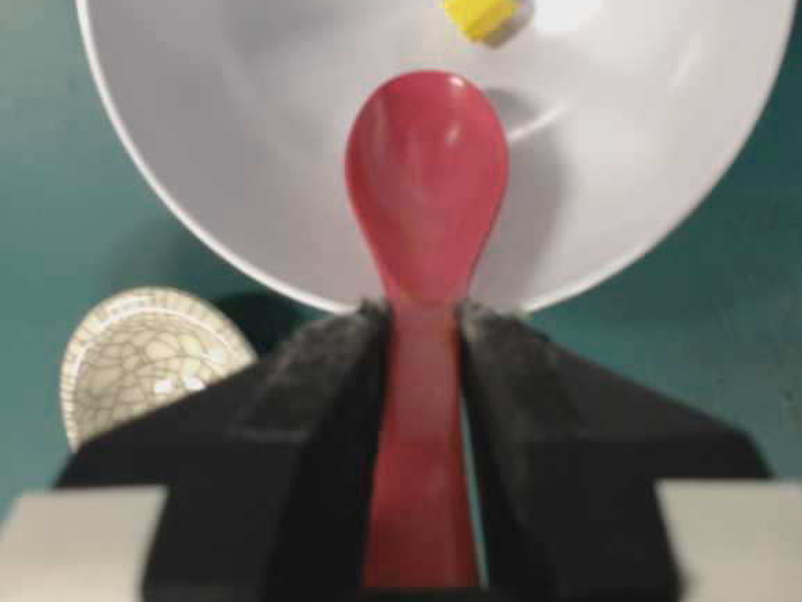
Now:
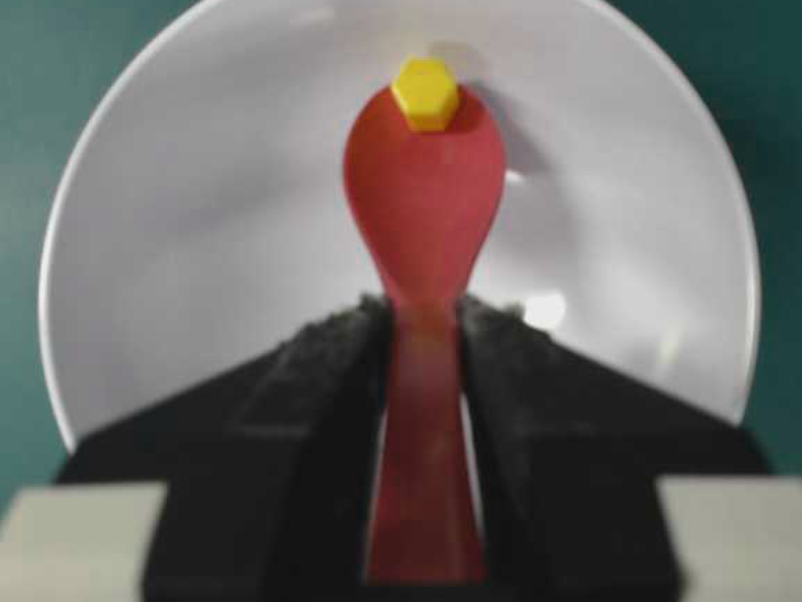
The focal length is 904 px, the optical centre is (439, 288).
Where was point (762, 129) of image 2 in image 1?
out of view
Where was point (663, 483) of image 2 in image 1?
on the gripper
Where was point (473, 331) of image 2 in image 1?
on the gripper
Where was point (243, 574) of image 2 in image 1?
on the gripper
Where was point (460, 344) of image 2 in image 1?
on the gripper
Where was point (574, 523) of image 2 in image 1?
on the gripper
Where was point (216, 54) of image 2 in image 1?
out of view
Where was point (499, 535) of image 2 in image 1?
on the gripper
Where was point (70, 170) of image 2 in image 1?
out of view
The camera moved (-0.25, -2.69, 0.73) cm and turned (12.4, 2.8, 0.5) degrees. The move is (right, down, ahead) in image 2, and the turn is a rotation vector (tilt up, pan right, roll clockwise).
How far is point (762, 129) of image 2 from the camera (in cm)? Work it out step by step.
Match in image 1: out of view, so can't triangulate
Estimated depth: about 25.3 cm
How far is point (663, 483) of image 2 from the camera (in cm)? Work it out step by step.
Match in image 1: it moves with the camera, so can't triangulate
Estimated depth: about 8.3 cm
